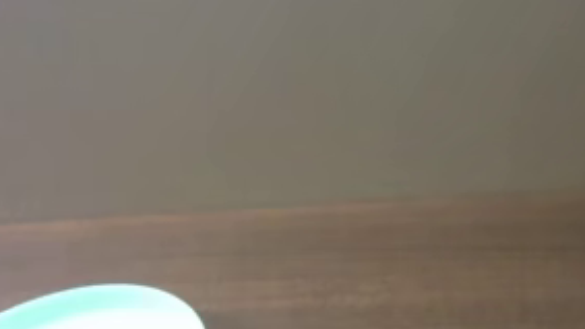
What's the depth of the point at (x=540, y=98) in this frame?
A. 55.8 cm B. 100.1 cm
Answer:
A
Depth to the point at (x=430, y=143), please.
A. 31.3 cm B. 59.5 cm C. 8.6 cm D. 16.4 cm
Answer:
B
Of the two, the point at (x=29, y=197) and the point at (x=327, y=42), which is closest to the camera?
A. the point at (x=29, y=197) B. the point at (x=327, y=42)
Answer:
B
